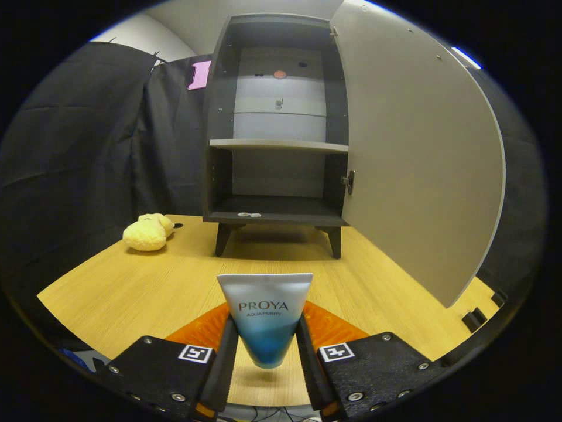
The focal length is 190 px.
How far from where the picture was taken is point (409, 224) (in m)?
0.221

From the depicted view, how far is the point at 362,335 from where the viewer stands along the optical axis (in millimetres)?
75

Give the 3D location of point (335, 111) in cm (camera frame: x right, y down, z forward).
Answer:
(17.3, -35.3, 50.3)

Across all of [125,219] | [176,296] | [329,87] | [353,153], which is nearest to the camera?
[176,296]

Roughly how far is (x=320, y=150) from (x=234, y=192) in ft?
1.188

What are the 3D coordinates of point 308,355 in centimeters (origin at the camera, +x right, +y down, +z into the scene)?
(1.4, 7.7, 6.4)

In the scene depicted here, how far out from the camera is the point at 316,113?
2.016 ft

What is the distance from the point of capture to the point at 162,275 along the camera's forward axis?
0.349 metres

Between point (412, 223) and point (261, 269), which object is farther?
point (261, 269)

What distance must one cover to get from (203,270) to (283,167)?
0.466 meters

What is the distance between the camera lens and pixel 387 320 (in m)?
0.241

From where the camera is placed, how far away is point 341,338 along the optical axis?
0.076m

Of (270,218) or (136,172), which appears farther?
(136,172)

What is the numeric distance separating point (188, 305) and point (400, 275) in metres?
0.491

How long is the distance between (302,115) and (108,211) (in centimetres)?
98.5

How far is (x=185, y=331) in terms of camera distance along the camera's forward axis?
8.0cm

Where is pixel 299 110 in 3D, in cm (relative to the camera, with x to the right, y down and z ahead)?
(7.2, -42.1, 61.0)

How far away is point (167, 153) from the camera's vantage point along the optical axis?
818mm

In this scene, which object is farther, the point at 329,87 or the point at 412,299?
the point at 329,87

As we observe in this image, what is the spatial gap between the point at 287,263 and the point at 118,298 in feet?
1.333

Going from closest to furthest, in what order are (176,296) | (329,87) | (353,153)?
(176,296), (353,153), (329,87)

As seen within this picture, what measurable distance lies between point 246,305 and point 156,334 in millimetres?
227

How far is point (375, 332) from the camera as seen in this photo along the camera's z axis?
8.52 inches
